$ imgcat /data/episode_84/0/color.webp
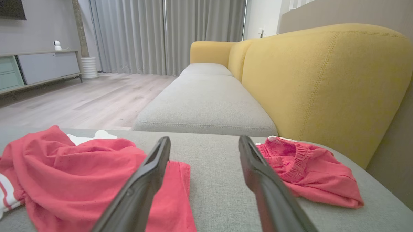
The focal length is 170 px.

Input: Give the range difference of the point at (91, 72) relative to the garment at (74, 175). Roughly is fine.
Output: ~2.7 meters
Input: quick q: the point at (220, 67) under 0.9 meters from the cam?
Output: No
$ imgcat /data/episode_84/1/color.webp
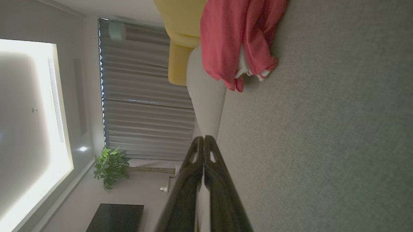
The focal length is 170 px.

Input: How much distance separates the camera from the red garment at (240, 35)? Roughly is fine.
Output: ~0.2 meters
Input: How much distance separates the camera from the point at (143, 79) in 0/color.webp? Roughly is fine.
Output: ~3.1 meters
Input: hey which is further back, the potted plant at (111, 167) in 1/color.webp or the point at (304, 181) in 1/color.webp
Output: The potted plant at (111, 167) in 1/color.webp
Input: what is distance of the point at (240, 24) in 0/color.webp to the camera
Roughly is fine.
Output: ~3.3 meters
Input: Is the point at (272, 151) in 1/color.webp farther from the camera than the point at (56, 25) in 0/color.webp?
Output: No
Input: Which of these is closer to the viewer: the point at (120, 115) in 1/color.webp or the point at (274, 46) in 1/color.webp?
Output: The point at (274, 46) in 1/color.webp
